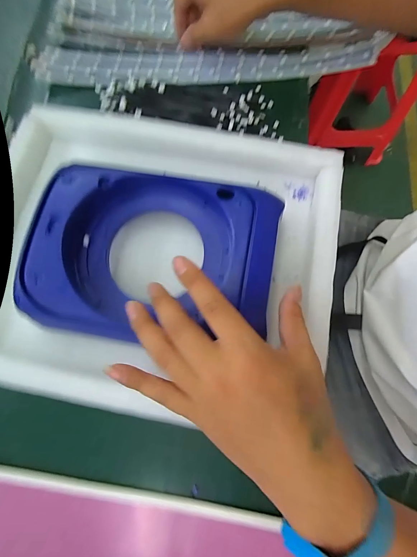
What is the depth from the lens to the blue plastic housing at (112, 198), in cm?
26.0
